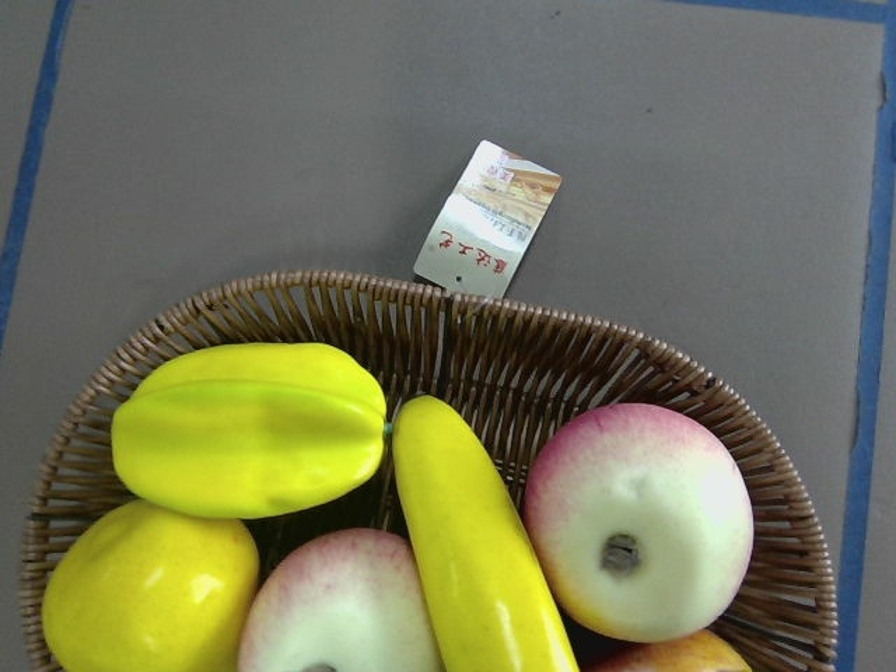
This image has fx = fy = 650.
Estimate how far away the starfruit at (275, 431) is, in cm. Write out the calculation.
Real size ≈ 10.1 cm
Endpoints: (112, 431), (384, 431)
Size in pixels = 384 − 112 = 272 px
Distance from the camera = focal length × real size / size in pixels = 650 × 10.1 / 272 = 24.1 cm
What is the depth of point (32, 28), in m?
0.32
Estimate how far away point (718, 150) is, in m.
0.30
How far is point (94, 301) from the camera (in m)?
0.31
